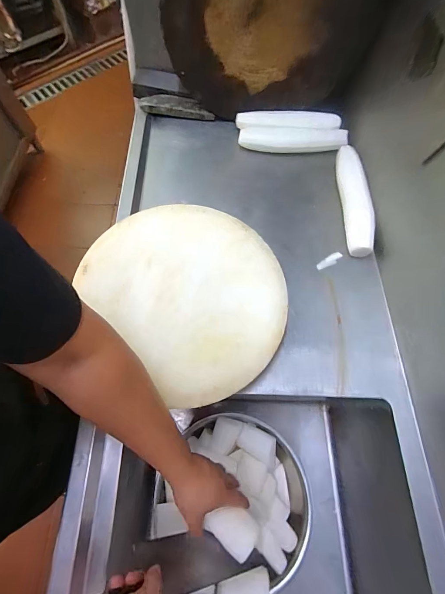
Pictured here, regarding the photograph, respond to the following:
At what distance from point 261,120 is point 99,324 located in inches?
26.05

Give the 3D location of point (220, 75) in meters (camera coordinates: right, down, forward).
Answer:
(-0.008, -0.552, 0.675)

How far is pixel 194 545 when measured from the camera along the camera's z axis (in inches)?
17.63

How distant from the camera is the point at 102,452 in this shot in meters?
0.542

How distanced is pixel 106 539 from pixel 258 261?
1.727 feet

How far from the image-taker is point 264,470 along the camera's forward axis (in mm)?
620

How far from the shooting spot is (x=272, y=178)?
0.687m

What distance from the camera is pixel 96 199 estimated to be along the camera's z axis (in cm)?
171.6

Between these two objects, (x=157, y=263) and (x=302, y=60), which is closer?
(x=157, y=263)

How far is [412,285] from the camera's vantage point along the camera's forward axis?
20.86 inches

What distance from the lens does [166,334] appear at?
0.498 m

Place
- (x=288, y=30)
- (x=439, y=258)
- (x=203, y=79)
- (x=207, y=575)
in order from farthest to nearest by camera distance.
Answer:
(x=203, y=79), (x=288, y=30), (x=439, y=258), (x=207, y=575)

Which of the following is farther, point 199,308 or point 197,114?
point 197,114

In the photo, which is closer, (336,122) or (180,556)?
(180,556)

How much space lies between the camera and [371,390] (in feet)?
1.779

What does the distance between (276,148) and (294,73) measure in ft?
0.564

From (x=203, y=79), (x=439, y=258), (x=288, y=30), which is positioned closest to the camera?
(x=439, y=258)

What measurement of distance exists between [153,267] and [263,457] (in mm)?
460

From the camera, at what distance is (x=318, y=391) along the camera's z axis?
0.512 metres

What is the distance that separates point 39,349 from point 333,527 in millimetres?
751

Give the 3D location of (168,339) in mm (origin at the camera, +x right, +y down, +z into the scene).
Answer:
(-97, 72, 494)

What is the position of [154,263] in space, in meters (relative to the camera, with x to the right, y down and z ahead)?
(-0.136, -0.067, 0.543)

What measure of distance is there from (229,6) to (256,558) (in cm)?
101.1
